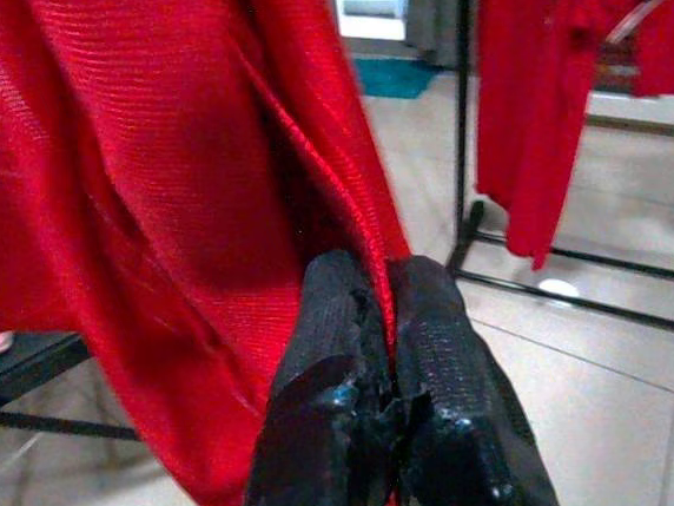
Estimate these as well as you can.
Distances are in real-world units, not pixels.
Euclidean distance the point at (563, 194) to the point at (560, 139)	9.4 centimetres
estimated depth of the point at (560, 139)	72.8 centimetres
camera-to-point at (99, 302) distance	12.3 centimetres
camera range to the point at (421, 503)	5.9 centimetres
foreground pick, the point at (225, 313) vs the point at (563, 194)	the point at (225, 313)
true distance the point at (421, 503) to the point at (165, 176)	6.8 centimetres
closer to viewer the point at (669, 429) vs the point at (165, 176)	the point at (165, 176)
